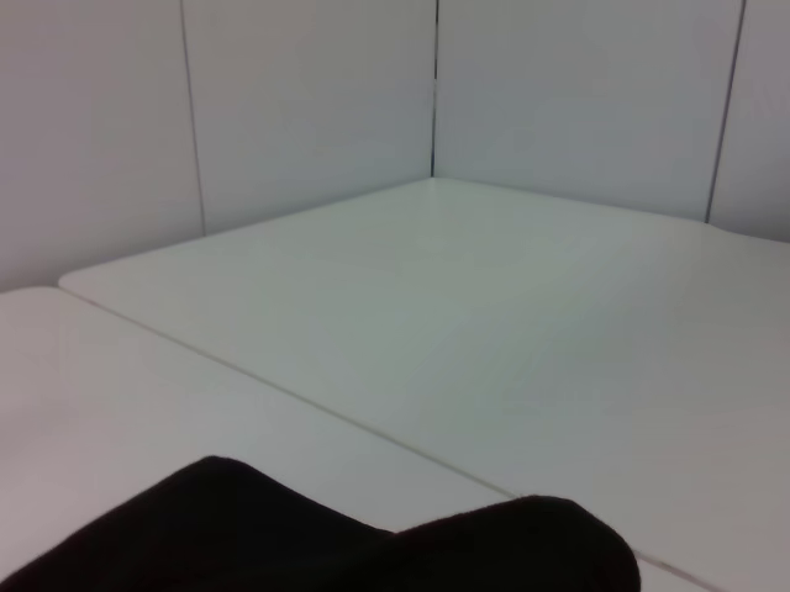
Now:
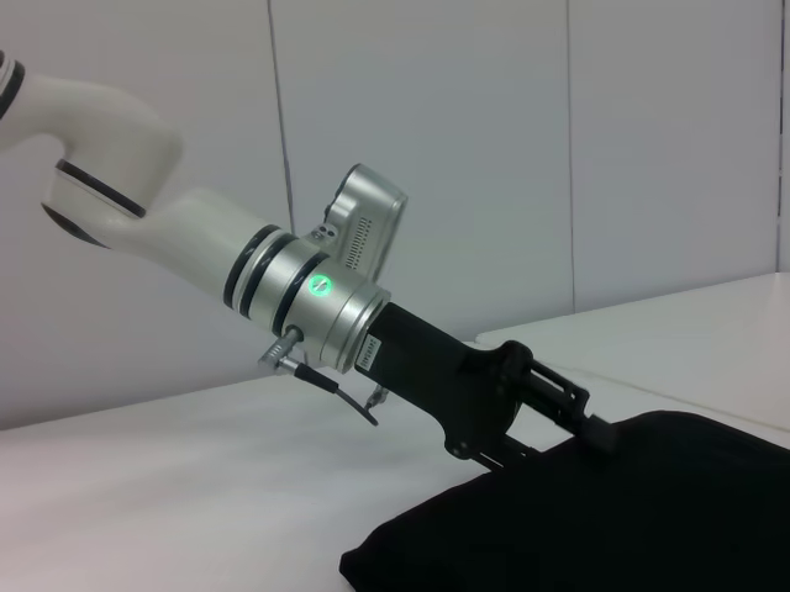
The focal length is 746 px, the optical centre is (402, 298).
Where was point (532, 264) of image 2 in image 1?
[143, 177]
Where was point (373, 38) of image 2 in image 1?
out of view
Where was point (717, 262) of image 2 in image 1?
[372, 168]
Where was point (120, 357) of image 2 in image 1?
out of view
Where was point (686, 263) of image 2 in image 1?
[338, 170]
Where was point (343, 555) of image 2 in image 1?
out of view
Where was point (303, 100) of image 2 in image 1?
out of view
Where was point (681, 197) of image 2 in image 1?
[331, 95]
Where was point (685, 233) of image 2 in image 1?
[336, 136]
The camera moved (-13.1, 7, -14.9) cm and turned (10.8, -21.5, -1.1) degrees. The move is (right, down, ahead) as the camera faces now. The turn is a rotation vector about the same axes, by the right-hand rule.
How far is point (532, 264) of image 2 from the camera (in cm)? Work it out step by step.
In image 1: (143, 177)
Lens distortion: small
With the camera's turn undone = (143, 177) rotated by (-10.8, 21.5, 1.1) degrees = (436, 321)
Shift in x = 436 - 532 = -96 px
Pixels from centre = 436 - 402 = 34 px
Depth = (focal length * move right - pixels from centre * move ahead) / shift = (746 * (-13.1) - 34 * (-14.9)) / (-96) = (-9772.6 - (-506.6)) / (-96) = -9266 / (-96) = 96.5 cm
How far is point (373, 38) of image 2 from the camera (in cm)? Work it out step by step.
In image 1: out of view, so can't triangulate
Depth by eye ~ 82.5 cm
